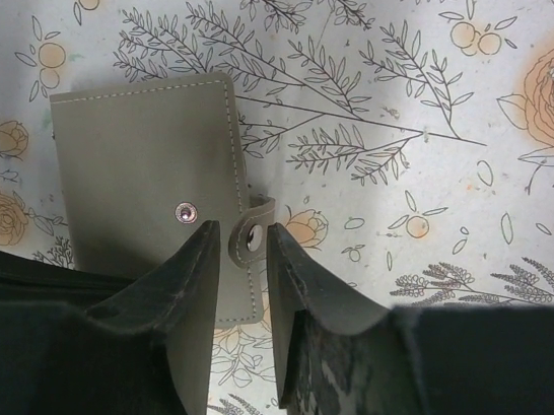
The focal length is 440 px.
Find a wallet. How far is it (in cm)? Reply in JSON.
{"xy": [146, 134], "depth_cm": 17.0}
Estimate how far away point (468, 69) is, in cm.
16.7
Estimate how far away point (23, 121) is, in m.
0.197
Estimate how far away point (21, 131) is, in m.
0.199
